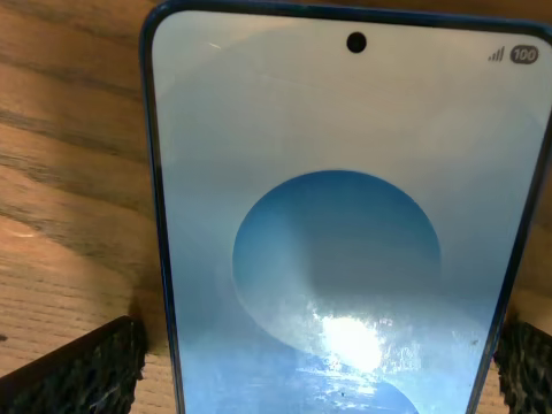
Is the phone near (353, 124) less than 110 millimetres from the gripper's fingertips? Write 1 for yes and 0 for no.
1
